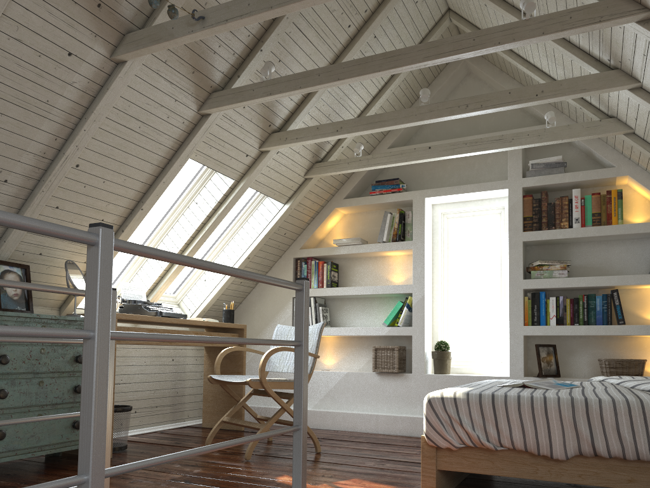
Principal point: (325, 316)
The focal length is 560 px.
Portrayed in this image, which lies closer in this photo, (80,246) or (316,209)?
(80,246)

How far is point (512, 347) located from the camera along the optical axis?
386cm

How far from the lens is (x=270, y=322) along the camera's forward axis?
4739 mm

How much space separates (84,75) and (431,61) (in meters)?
1.52

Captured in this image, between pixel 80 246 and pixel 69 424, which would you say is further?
pixel 80 246

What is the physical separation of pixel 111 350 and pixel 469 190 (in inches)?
115

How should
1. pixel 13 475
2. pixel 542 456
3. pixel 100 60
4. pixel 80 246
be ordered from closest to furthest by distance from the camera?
pixel 542 456, pixel 100 60, pixel 13 475, pixel 80 246

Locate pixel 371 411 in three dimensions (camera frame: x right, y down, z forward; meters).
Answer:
(0.35, 0.73, 4.29)

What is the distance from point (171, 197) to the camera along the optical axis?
3.73 m

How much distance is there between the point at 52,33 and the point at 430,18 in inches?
95.8

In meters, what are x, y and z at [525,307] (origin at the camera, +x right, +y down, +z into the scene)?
(1.40, -0.06, 3.88)

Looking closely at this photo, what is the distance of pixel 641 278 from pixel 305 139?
229 centimetres

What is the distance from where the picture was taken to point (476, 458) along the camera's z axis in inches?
85.5

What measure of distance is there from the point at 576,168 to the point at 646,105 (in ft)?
4.27

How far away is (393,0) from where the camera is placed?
3.27 metres

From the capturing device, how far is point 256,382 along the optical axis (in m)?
3.12

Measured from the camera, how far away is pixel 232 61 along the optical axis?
9.51 ft

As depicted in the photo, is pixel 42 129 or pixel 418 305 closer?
pixel 42 129

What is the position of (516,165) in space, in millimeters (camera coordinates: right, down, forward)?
(1349, -1064, 3934)

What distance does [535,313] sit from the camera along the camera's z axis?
3.84 metres

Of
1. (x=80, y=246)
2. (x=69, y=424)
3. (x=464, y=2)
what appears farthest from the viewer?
(x=464, y=2)

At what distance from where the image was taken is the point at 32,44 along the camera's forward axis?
2.21m

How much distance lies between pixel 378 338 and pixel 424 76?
2.01m
